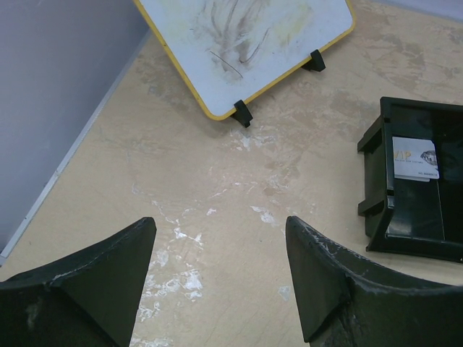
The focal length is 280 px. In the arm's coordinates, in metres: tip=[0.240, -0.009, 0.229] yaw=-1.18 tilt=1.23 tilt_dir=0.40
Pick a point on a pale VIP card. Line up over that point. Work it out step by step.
Pale VIP card: pixel (415, 158)
Spot straight below the gripper: (229, 263)
Error right in the image ≈ 0.254 m
Error up in the image ≈ 0.134 m
Image right, in the arm's axes = (cos(yaw), sin(yaw)) = (cos(-1.18), sin(-1.18)) = (0.381, -0.925)
Image up, in the arm's axes = (-sin(yaw), cos(yaw)) = (0.925, 0.381)
Move = error right × image right + error up × image up = 0.254 × (0.381, -0.925) + 0.134 × (0.925, 0.381) = (0.221, -0.184) m
Goal = tip + move = (0.240, -0.009) + (0.221, -0.184) = (0.461, -0.193) m
Length of the move = √(0.221² + (-0.184)²) = 0.288 m
Lined up before the move (within 0.02 m)? 0.288 ≥ 0.02, so no
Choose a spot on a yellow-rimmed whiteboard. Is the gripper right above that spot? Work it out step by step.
Yellow-rimmed whiteboard: pixel (230, 48)
Spot straight below the gripper: (229, 263)
Error right in the image ≈ 0.000 m
Error up in the image ≈ 0.271 m
Image right, in the arm's axes = (cos(yaw), sin(yaw)) = (cos(-1.18), sin(-1.18)) = (0.381, -0.925)
Image up, in the arm's axes = (-sin(yaw), cos(yaw)) = (0.925, 0.381)
Move = error right × image right + error up × image up = 0.000 × (0.381, -0.925) + 0.271 × (0.925, 0.381) = (0.251, 0.103) m
Goal = tip + move = (0.240, -0.009) + (0.251, 0.103) = (0.491, 0.094) m
Length of the move = √(0.251² + 0.103²) = 0.271 m
Lined up (within 0.02 m)? 0.271 ≥ 0.02, so no
